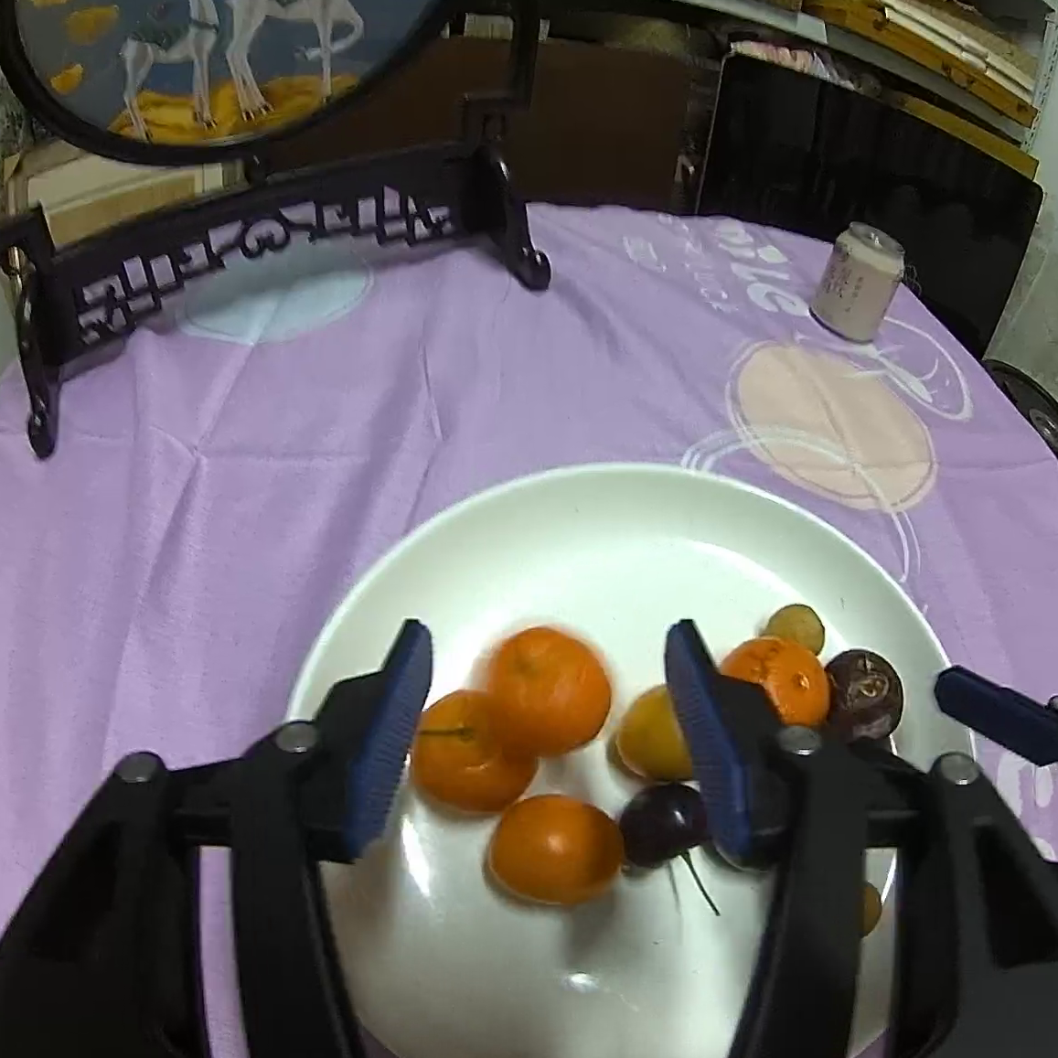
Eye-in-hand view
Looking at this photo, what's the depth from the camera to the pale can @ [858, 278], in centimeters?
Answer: 38.0 cm.
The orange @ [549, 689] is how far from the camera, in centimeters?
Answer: 14.0 cm.
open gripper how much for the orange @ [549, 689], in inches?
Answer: 1.4 in.
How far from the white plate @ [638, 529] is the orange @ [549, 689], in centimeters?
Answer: 11.0 cm.
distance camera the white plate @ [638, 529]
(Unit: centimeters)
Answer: 23.7 cm.
